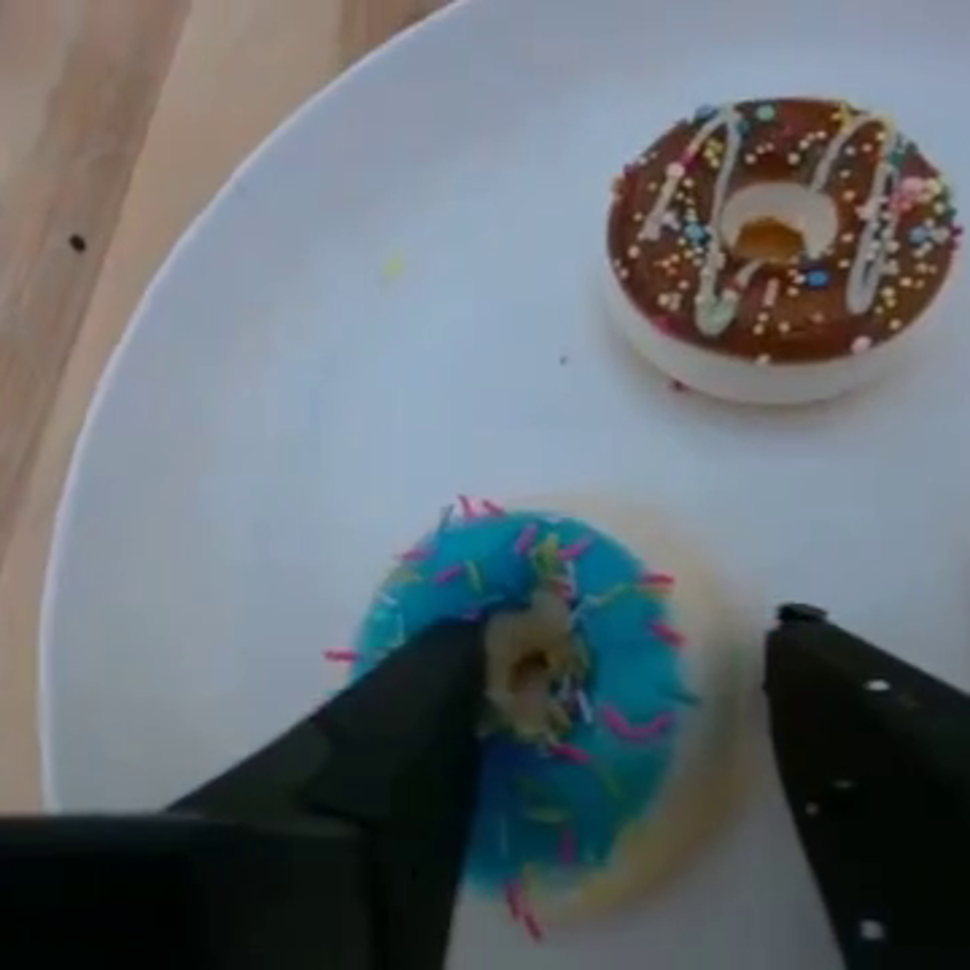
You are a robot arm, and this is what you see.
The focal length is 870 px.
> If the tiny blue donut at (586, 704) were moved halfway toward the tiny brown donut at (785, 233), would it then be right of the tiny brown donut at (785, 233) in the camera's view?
no
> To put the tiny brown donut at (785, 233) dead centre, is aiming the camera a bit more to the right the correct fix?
yes
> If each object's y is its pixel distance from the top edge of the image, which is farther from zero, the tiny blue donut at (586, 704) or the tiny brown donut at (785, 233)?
the tiny blue donut
